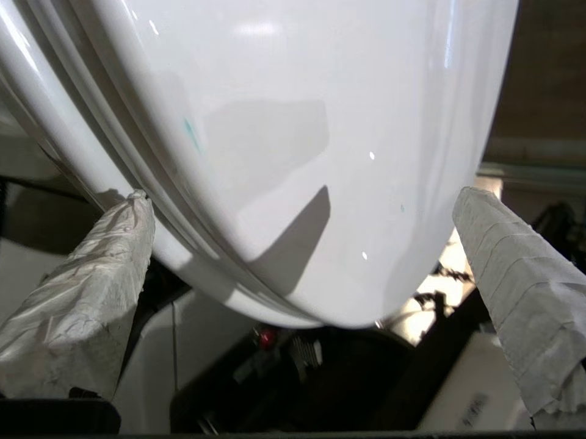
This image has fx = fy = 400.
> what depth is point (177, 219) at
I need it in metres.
It's 0.139 m away.
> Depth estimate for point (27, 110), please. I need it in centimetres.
Looks like 11.2 cm.
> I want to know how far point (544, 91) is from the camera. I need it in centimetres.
Depth: 146.9 cm.
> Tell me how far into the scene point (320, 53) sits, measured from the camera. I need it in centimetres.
It's about 13.8 cm away.
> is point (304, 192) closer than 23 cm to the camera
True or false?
True.
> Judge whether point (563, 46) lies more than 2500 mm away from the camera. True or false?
False.
